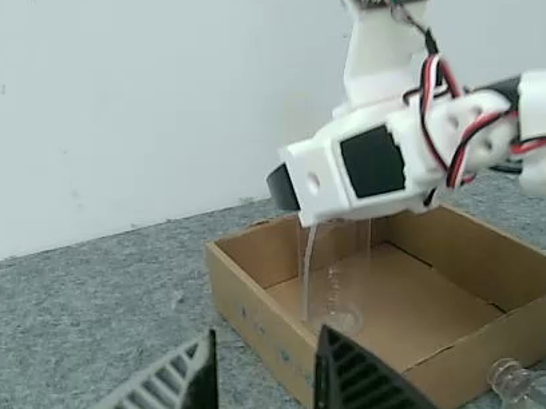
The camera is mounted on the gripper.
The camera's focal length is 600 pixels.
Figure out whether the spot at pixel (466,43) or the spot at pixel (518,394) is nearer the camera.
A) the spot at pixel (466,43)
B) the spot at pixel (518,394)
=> B) the spot at pixel (518,394)
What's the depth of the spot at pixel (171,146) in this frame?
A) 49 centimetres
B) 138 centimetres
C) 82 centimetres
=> A) 49 centimetres
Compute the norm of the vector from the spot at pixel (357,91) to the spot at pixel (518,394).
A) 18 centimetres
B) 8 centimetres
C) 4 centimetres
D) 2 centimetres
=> A) 18 centimetres
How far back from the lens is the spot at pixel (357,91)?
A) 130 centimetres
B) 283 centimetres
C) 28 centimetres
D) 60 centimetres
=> C) 28 centimetres
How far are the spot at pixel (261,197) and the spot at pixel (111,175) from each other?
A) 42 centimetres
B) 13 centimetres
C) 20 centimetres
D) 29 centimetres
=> B) 13 centimetres
